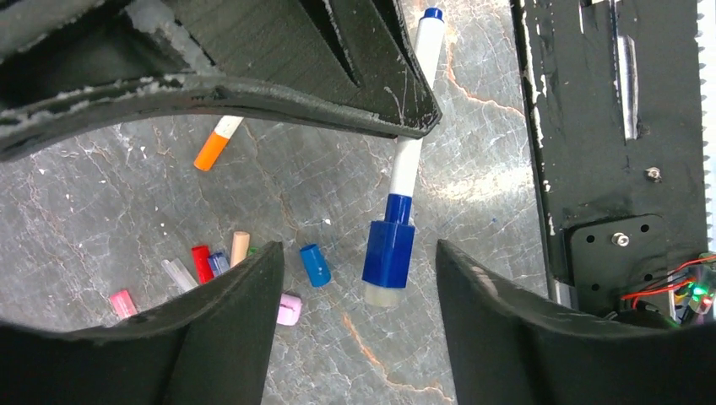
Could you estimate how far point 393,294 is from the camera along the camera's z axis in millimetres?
130

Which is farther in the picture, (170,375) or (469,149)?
(469,149)

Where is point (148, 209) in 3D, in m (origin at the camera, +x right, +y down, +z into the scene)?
(-0.170, 0.005, 0.286)

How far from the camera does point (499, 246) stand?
0.936 feet

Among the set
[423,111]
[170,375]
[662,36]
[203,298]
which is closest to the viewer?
[170,375]

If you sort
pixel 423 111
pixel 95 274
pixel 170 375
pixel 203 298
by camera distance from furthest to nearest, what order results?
pixel 95 274 → pixel 423 111 → pixel 203 298 → pixel 170 375

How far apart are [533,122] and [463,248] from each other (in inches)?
4.20

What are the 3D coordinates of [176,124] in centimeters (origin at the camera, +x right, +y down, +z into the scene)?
(-14.0, -5.9, 27.2)

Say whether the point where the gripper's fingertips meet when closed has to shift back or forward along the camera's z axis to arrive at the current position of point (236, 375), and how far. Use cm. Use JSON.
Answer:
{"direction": "back", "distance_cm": 5.6}

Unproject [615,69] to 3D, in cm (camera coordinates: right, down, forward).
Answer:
(17.9, -9.5, 25.6)

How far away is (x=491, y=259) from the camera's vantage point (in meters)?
0.287

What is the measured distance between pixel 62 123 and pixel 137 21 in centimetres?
2.3

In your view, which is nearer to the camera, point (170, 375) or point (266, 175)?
point (170, 375)

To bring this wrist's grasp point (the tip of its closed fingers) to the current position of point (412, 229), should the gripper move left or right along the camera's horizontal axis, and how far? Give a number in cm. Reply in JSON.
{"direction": "right", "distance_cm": 1.9}

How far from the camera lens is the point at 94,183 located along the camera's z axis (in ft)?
0.928

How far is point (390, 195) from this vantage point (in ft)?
0.433

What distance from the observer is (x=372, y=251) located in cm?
13.1

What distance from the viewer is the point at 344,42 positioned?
101 millimetres

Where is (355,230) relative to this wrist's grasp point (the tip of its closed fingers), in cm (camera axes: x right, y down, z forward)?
(-0.5, 0.3, 13.6)

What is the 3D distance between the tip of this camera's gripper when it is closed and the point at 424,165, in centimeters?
14.2

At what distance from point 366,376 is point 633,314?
0.213 metres

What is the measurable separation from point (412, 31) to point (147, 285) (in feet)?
0.943

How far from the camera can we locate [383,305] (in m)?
0.131

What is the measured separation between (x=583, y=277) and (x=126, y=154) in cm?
36.6

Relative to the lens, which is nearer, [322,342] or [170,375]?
[170,375]

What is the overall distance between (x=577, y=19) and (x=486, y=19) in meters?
0.063

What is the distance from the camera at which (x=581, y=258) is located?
279 mm
